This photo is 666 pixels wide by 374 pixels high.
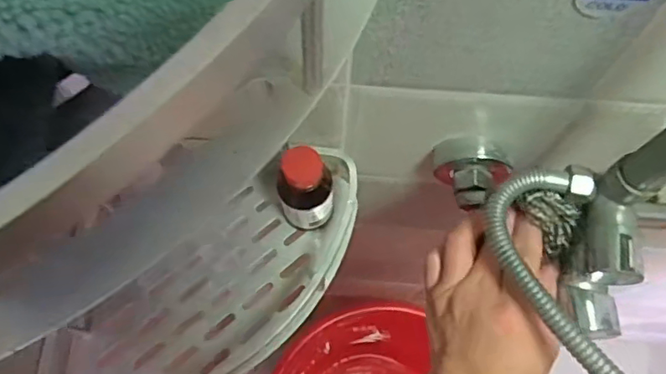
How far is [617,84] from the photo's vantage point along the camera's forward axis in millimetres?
330

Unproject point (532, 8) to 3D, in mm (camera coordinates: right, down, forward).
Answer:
(100, -90, 279)

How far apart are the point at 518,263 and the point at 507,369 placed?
0.068 m

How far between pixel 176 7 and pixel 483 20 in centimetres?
21.3

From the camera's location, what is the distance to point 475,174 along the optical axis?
40.7 cm

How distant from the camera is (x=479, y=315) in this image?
34.4 cm

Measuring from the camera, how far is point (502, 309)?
339 millimetres

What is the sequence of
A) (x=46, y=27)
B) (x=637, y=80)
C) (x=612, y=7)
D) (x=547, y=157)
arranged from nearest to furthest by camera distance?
(x=46, y=27) < (x=612, y=7) < (x=637, y=80) < (x=547, y=157)

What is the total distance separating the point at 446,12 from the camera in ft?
0.943

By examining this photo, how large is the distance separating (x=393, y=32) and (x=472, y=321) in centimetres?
18.4

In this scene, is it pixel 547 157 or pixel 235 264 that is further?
pixel 235 264

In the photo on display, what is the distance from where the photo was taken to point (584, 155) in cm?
41.2

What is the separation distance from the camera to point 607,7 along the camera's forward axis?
0.273 meters

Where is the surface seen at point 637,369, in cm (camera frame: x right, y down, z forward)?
(69.2, 41.7, 128.0)

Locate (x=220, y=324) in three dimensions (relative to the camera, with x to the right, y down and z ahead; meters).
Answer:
(-0.093, 0.113, 0.445)

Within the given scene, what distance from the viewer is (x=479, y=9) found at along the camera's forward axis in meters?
0.284

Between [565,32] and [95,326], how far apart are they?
41.1cm

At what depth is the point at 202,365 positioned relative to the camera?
1.424 ft

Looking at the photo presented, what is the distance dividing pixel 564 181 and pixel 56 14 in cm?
32.2

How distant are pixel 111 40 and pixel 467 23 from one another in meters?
0.227

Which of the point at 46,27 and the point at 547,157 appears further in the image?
the point at 547,157

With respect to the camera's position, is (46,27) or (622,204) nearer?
(46,27)

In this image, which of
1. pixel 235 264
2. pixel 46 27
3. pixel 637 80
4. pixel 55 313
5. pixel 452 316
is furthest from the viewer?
pixel 235 264
